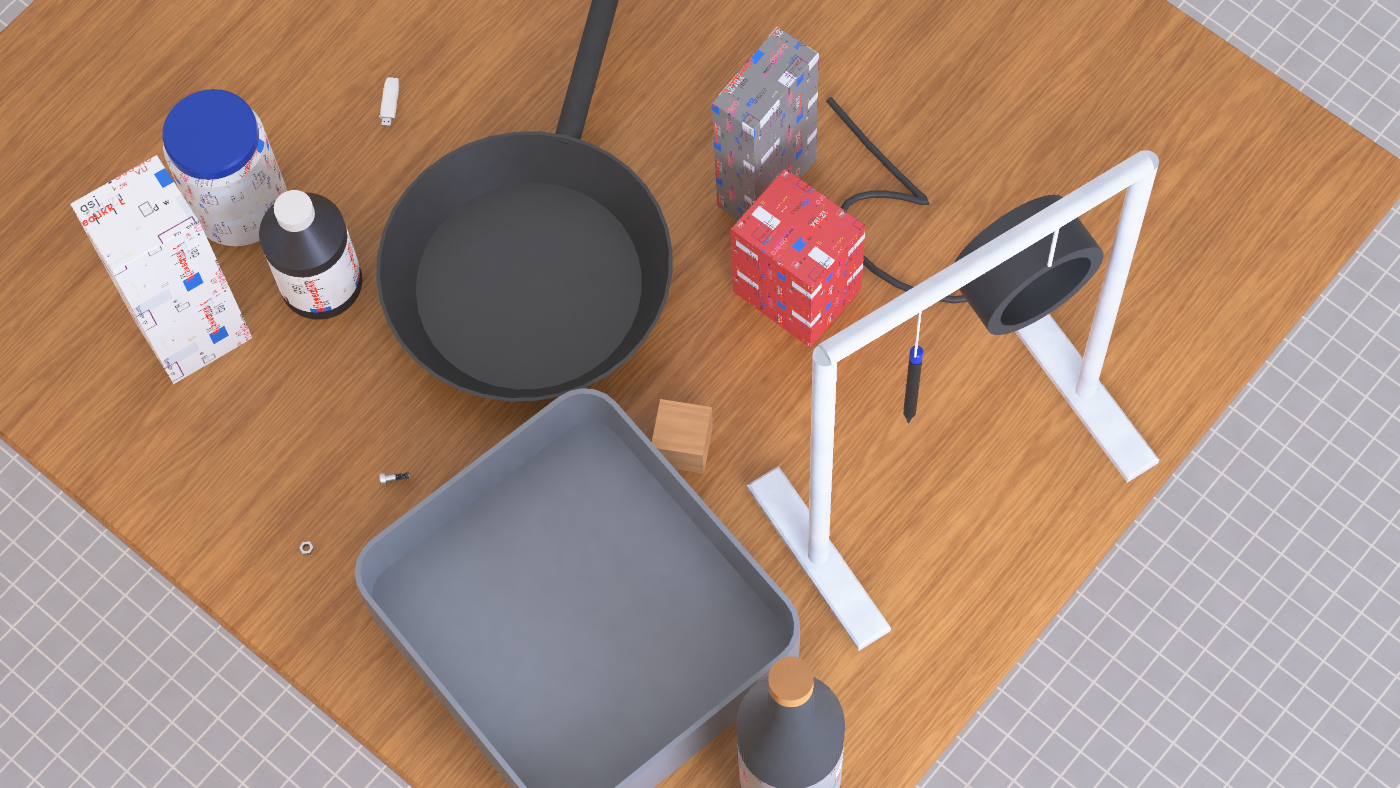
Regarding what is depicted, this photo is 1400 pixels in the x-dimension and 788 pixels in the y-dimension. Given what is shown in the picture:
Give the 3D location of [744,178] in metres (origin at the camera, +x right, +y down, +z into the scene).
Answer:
(0.036, -0.172, 2.195)

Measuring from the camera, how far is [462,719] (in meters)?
2.068

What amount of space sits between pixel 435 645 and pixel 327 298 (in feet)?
0.981

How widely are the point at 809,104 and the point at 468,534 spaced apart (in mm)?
436

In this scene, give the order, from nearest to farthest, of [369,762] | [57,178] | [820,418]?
[820,418], [57,178], [369,762]

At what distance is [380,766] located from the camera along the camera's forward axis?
9.902 feet

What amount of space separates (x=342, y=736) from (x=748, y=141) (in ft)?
3.783

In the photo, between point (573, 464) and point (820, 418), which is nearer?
point (820, 418)

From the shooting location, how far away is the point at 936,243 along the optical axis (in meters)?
2.266

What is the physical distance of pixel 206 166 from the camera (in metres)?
2.160

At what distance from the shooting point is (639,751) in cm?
210.9

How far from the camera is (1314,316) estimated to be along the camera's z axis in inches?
125.45

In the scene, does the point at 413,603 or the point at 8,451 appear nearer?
the point at 413,603

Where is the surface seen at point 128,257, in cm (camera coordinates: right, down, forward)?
(-42.3, -10.1, 203.8)

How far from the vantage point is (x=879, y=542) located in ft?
7.120

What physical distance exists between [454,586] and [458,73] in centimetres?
45.9

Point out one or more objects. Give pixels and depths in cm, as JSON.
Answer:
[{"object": "plug", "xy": [389, 101], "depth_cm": 232.3}, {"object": "bolt", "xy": [392, 478], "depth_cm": 219.3}]

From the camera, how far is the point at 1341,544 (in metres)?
3.082
